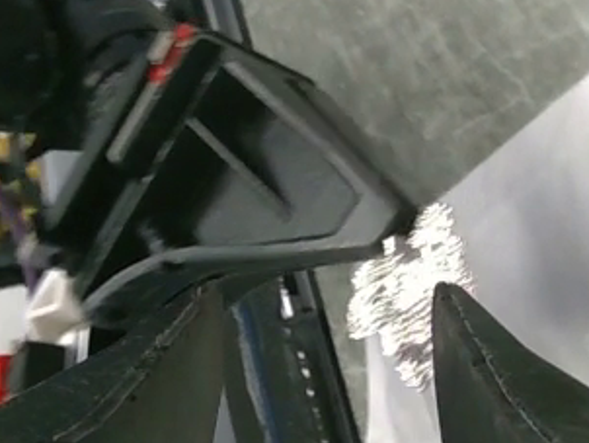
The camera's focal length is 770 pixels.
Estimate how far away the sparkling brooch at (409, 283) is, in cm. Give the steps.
Actual span: about 3.7 cm
Edges: (382, 341), (447, 206)
Span in the image = sqrt((447 - 382)^2 + (341 - 206)^2) = 150 px
Depth = focal length * actual span / span in the image = 770 * 3.7 / 150 = 19.0 cm
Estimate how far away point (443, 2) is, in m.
0.39
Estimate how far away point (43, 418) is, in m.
0.08
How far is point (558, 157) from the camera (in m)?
0.32
